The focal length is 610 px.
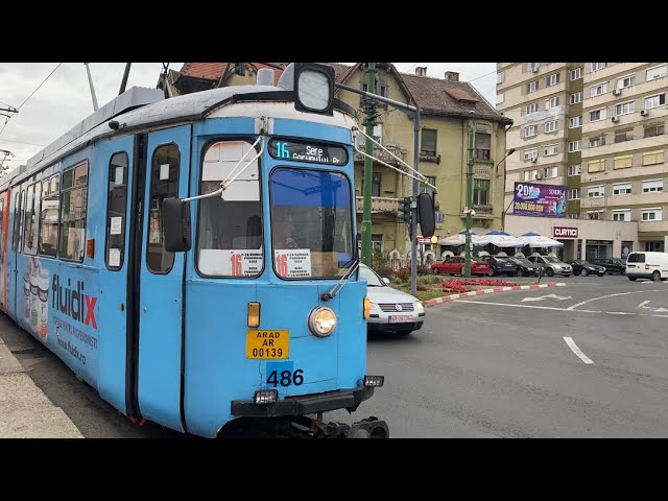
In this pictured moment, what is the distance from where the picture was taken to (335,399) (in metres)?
4.75

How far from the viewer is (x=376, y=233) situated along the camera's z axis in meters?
41.7

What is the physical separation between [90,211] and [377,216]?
35431mm

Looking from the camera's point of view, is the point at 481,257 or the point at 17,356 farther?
the point at 481,257

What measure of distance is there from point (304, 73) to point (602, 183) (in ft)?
207

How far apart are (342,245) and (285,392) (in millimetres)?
1279

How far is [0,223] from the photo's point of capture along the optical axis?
11969mm

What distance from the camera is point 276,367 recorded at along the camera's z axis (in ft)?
14.9

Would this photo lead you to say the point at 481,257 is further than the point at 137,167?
Yes

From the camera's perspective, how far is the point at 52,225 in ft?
25.4

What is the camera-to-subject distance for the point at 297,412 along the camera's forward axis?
4.49 meters

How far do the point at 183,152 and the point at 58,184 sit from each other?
344 cm

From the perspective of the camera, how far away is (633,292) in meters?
28.0

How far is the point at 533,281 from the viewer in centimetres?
3581

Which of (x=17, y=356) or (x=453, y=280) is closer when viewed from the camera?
(x=17, y=356)

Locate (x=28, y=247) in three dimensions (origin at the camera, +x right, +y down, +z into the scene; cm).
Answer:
(-461, -4, 916)

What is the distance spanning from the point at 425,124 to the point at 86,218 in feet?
130

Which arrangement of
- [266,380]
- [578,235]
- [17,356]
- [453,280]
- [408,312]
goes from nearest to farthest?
[266,380] → [17,356] → [408,312] → [453,280] → [578,235]

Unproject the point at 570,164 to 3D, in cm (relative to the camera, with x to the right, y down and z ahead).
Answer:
(2527, -920, 6481)

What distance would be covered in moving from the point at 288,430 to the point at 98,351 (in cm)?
203

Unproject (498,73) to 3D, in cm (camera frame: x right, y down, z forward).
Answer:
(1974, -2124, 7281)

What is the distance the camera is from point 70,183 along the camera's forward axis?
685 centimetres

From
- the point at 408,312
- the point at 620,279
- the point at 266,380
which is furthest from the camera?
the point at 620,279
